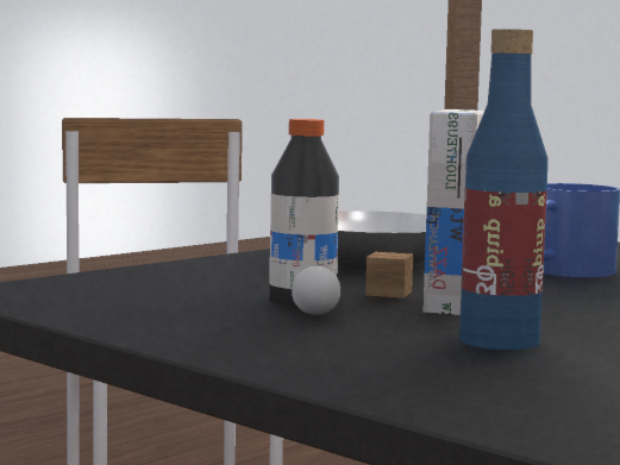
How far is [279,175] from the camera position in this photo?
3.453 ft

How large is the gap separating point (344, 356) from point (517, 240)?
15.0 centimetres

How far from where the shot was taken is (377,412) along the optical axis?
2.429ft

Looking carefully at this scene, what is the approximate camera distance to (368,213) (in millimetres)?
1390

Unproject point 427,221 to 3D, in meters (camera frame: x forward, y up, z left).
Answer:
(1.030, 0.009, -0.097)

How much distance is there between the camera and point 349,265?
127.7 centimetres

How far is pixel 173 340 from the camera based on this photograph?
3.016 ft

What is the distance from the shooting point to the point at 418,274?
1.236m

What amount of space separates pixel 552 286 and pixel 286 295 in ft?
0.918

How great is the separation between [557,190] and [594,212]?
0.042 m

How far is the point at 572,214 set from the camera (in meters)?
1.231

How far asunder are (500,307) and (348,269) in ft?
1.193

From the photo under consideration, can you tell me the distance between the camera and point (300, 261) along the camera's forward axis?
1.051 meters

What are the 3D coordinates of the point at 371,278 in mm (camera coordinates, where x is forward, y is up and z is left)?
(1112, -41, -55)
